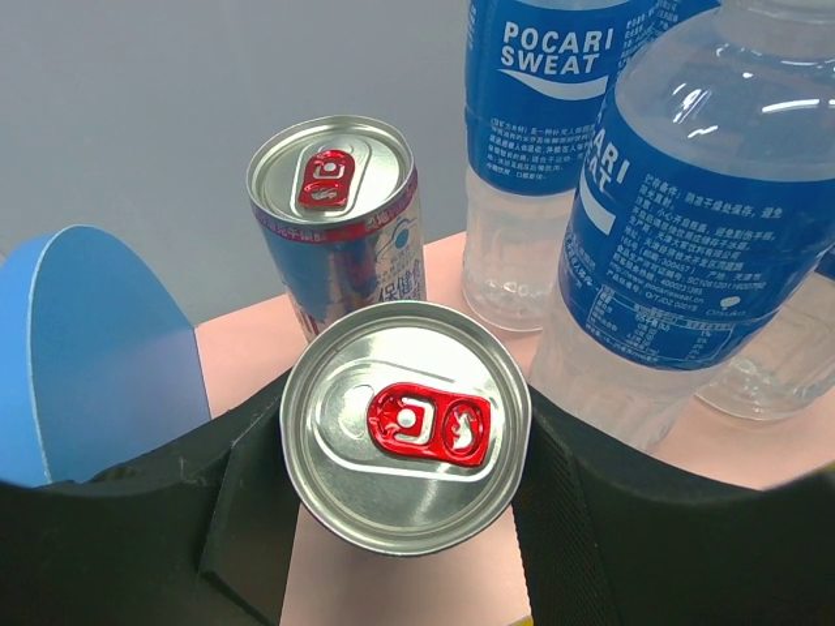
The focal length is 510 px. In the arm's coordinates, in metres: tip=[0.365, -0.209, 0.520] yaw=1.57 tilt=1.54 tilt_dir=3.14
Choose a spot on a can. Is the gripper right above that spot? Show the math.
Can: at (405, 420)
Going straight down, the gripper lands at: (402, 379)
Gap right in the picture ~ 0.002 m
Gap up in the picture ~ -0.030 m
Picture right, in the arm's axes = (cos(yaw), sin(yaw)) = (cos(1.57), sin(1.57)) = (0.001, 1.000)
Picture up, in the arm's axes = (-sin(yaw), cos(yaw)) = (-1.000, 0.001)
Move = gap right * picture right + gap up * picture up = 0.002 * (0.001, 1.000) + (-0.030) * (-1.000, 0.001) = (0.030, 0.002) m
New position = tip + move = (0.365, -0.209) + (0.030, 0.002) = (0.395, -0.207) m
Distance to move = sqrt(0.030**2 + 0.002**2) = 0.030 m
Lined up (within 0.02 m)? 0.030 >= 0.02, so no
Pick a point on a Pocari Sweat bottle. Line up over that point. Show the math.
Pocari Sweat bottle: at (702, 215)
Going straight down, the gripper lands at: (402, 379)
Gap right in the picture ~ 0.066 m
Gap up in the picture ~ 0.006 m
Picture right, in the arm's axes = (cos(yaw), sin(yaw)) = (cos(1.57), sin(1.57)) = (0.001, 1.000)
Picture up, in the arm's axes = (-sin(yaw), cos(yaw)) = (-1.000, 0.001)
Move = gap right * picture right + gap up * picture up = 0.066 * (0.001, 1.000) + 0.006 * (-1.000, 0.001) = (-0.006, 0.066) m
New position = tip + move = (0.365, -0.209) + (-0.006, 0.066) = (0.359, -0.143) m
Distance to move = sqrt((-0.006)**2 + 0.066**2) = 0.066 m
Lined up before moving (within 0.02 m)? 0.066 >= 0.02, so no
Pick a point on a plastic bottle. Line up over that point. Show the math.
Plastic bottle: at (784, 371)
Going straight down, the gripper lands at: (402, 379)
Gap right in the picture ~ 0.153 m
Gap up in the picture ~ 0.032 m
Picture right, in the arm's axes = (cos(yaw), sin(yaw)) = (cos(1.57), sin(1.57)) = (0.001, 1.000)
Picture up, in the arm's axes = (-sin(yaw), cos(yaw)) = (-1.000, 0.001)
Move = gap right * picture right + gap up * picture up = 0.153 * (0.001, 1.000) + 0.032 * (-1.000, 0.001) = (-0.032, 0.153) m
New position = tip + move = (0.365, -0.209) + (-0.032, 0.153) = (0.333, -0.056) m
Distance to move = sqrt((-0.032)**2 + 0.153**2) = 0.156 m
Lined up before moving (within 0.02 m)? 0.156 >= 0.02, so no
